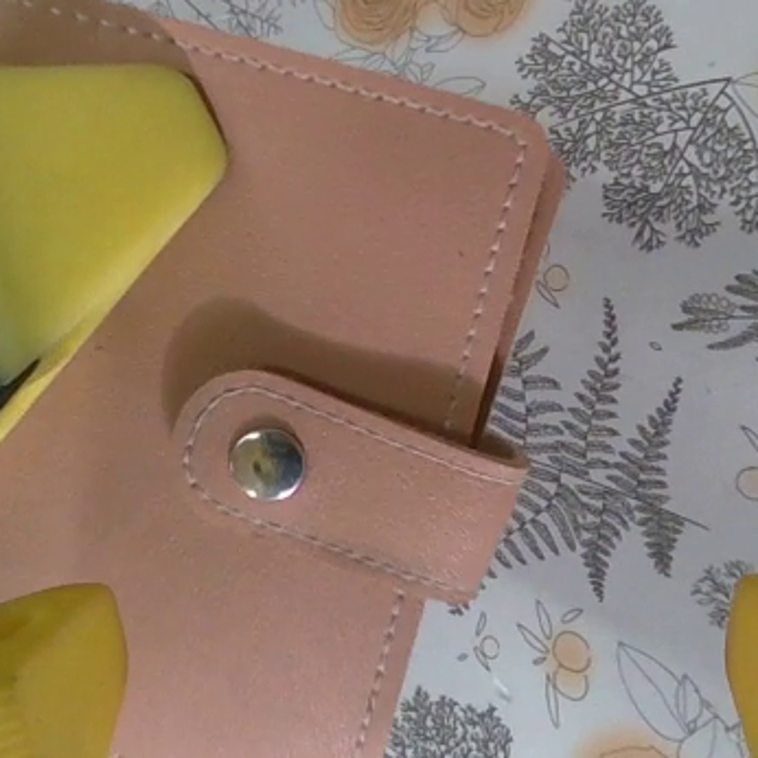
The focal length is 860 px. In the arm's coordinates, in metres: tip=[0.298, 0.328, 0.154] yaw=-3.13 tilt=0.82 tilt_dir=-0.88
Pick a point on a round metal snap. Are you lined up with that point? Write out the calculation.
Round metal snap: at (268, 463)
Where the gripper would land, going straight down: (741, 517)
Offset right in the image ≈ -0.024 m
Offset up in the image ≈ 0.017 m
Image right, in the arm's axes = (cos(yaw), sin(yaw)) = (cos(-3.13), sin(-3.13)) = (-1.000, -0.012)
Image up, in the arm's axes = (-sin(yaw), cos(yaw)) = (0.012, -1.000)
Move = offset right × image right + offset up × image up = -0.024 × (-1.000, -0.012) + 0.017 × (0.012, -1.000) = (0.024, -0.017) m
Goal = tip + move = (0.298, 0.328) + (0.024, -0.017) = (0.322, 0.311) m
Length of the move = √(0.024² + (-0.017)²) = 0.029 m
Lined up (within 0.02 m)? 0.029 ≥ 0.02, so no
